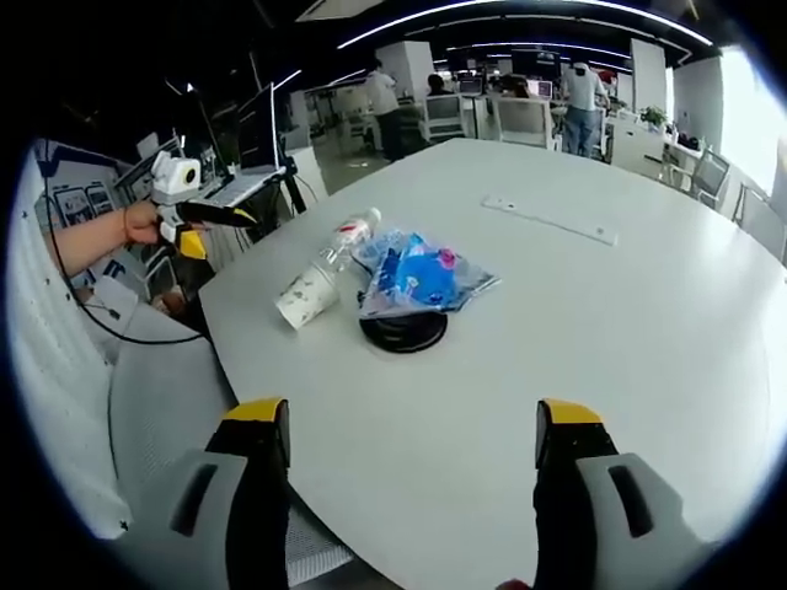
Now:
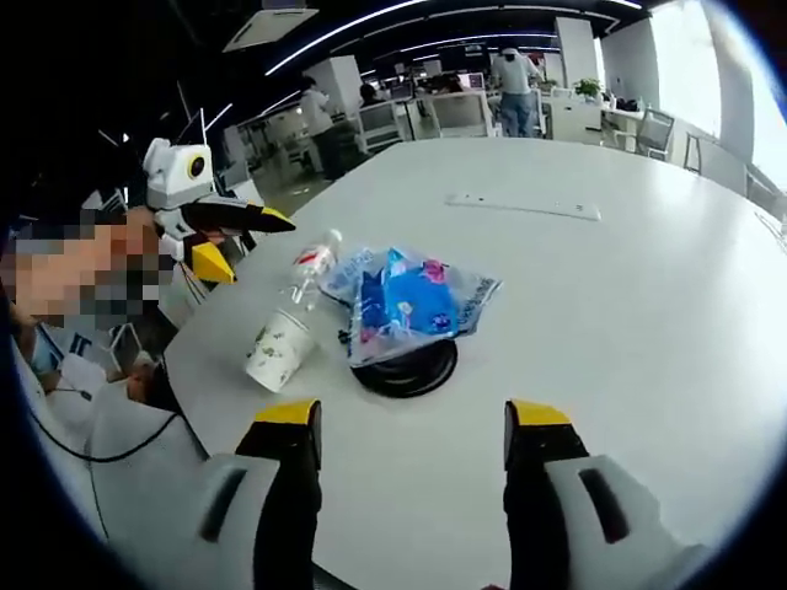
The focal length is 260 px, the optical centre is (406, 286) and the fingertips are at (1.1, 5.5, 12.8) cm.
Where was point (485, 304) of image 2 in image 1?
[477, 292]
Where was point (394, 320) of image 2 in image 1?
[397, 286]
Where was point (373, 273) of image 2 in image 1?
[397, 250]
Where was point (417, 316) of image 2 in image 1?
[420, 289]
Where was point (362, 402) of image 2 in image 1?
[362, 349]
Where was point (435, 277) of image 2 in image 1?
[446, 263]
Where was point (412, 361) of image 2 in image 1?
[408, 324]
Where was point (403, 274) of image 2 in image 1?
[420, 256]
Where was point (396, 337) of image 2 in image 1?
[396, 300]
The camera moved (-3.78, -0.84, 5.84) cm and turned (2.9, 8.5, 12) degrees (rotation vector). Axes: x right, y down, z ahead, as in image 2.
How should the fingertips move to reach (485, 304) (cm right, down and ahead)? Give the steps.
Match in image 1: (477, 292)
Lens distortion: small
Corrected for the turn = (477, 292) rotated by (-2.9, -8.5, -12) degrees = (438, 294)
Parallax in x = 438 - 485 = -47 px
Pixels from centre = 438 - 406 = 32 px
Depth = (focal length × move right - pixels from centre × move ahead) / parallax = (260 × (-3.78) - 32 × 5.84) / (-47) = (-982.8 - 186.88) / (-47) = -1169.68 / (-47) = 24.9 cm
Right of the camera ≈ 7.8 cm
Down from the camera ≈ 1.8 cm
Offset = (right, down, depth) - fingertips = (7.8, 1.8, 24.9) - (1.1, 5.5, 12.8) = (6.7, -3.7, 12.1) cm
Between the fingers? no
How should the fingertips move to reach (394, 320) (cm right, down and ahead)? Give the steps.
Match in image 1: (397, 286)
Lens distortion: small
Corrected for the turn = (397, 286) rotated by (-2.9, -8.5, -12) degrees = (360, 305)
Parallax in x = 360 - 394 = -34 px
Pixels from centre = 360 - 406 = -46 px
Depth = (focal length × move right - pixels from centre × move ahead) / parallax = (260 × (-3.78) - (-46) × 5.84) / (-34) = (-982.8 - (-268.64)) / (-34) = -714.16 / (-34) = 21.0 cm
Right of the camera = (x - centre x) × depth / focal length = (394 - 406) × 21.0 / 260 = -1.0 cm
Down from the camera = (y - centre y) × depth / focal length = (320 - 286) × 21.0 / 260 = 2.7 cm
Offset = (right, down, depth) - fingertips = (-1.0, 2.7, 21.0) - (1.1, 5.5, 12.8) = (-2.1, -2.8, 8.2) cm
Between the fingers? no
